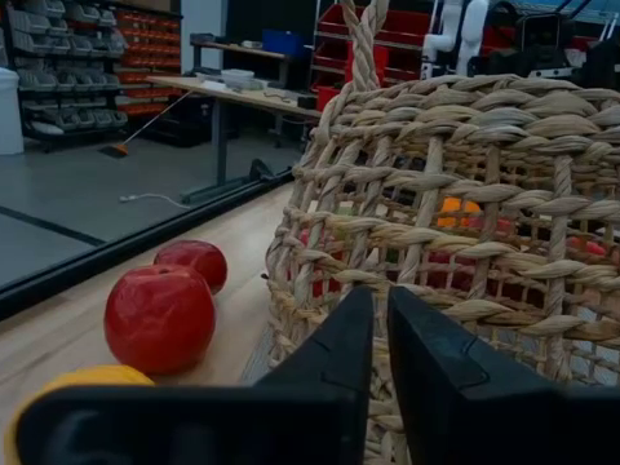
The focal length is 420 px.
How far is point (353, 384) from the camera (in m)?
0.060
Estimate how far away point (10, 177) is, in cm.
252.0
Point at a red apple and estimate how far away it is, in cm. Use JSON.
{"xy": [159, 317], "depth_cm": 28.3}
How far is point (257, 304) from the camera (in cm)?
40.4
